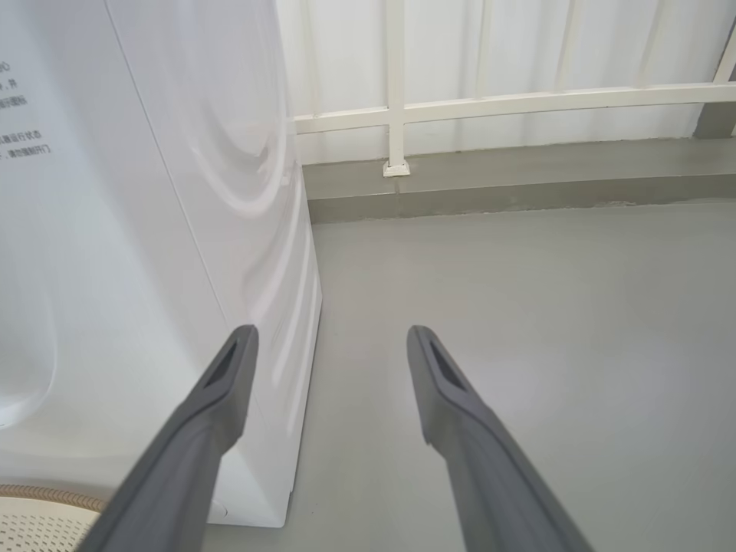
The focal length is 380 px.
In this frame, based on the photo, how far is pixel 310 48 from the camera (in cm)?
109.6

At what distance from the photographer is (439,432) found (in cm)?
8.3

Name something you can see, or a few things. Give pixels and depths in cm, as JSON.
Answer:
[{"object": "white railing", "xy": [520, 103], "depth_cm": 112.1}]

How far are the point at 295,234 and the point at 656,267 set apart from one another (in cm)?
78.9

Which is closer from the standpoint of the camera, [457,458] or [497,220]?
[457,458]

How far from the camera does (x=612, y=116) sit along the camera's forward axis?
1.290 m

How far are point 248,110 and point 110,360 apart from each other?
272 millimetres

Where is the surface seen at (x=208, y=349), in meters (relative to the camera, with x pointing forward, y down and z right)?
(0.259, 0.053, -0.117)

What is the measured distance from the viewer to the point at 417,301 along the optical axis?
819 millimetres

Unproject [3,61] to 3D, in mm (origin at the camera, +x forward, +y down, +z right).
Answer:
(136, -88, -147)

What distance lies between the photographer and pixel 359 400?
61.5cm

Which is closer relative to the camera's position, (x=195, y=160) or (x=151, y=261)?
(x=151, y=261)

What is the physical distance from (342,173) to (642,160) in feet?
2.806

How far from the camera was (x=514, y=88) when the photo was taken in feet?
3.880

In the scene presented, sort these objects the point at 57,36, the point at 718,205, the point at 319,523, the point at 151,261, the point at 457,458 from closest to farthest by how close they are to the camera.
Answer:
the point at 457,458
the point at 57,36
the point at 151,261
the point at 319,523
the point at 718,205

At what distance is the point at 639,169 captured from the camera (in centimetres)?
110.9

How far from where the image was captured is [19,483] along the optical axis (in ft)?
1.228

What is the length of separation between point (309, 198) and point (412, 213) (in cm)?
29.9
